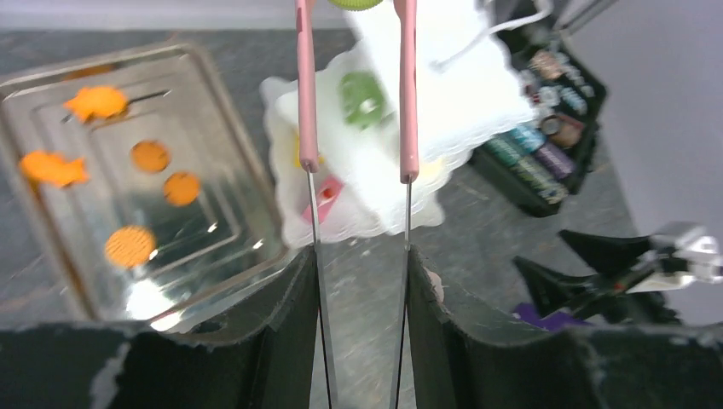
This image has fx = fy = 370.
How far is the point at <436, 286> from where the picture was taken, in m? 0.099 meters
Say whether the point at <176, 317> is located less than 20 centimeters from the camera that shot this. No
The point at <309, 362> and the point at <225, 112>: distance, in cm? 47.5 centimeters
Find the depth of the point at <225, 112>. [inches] 20.1 inches
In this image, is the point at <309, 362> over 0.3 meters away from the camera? No
